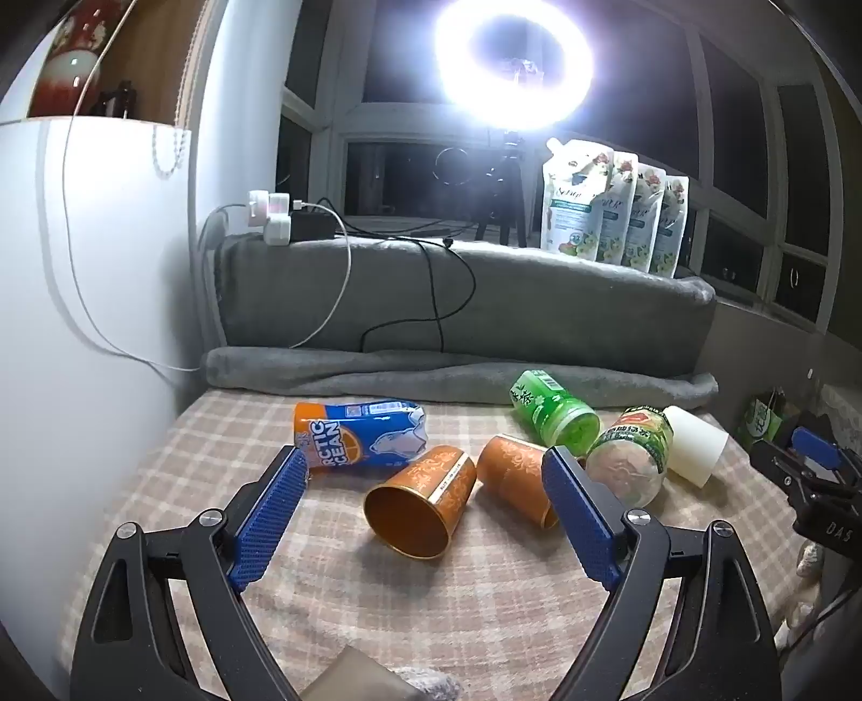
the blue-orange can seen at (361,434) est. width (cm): 5.8
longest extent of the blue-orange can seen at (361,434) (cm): 12.2
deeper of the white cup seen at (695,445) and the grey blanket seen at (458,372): grey blanket
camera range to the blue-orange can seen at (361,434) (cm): 29.1
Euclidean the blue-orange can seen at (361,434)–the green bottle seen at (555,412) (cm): 20.4
